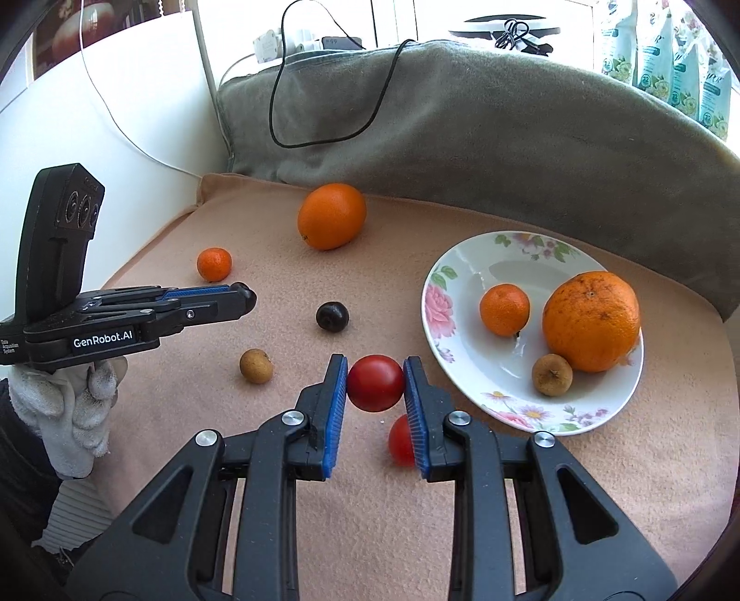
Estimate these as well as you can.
Distance of the mandarin near (504, 309) relative to the spot at (426, 62)? (in inches) A rough figure will do.
About 9 inches.
Distance of the spot at (227, 482) relative to the brown fruit near (552, 374)? (in inches) A rough figure will do.
About 7 inches.
Distance of the red tomato near (375, 385) relative to the floral plate near (432, 295)? (in inches) A rough figure will do.
About 4 inches.
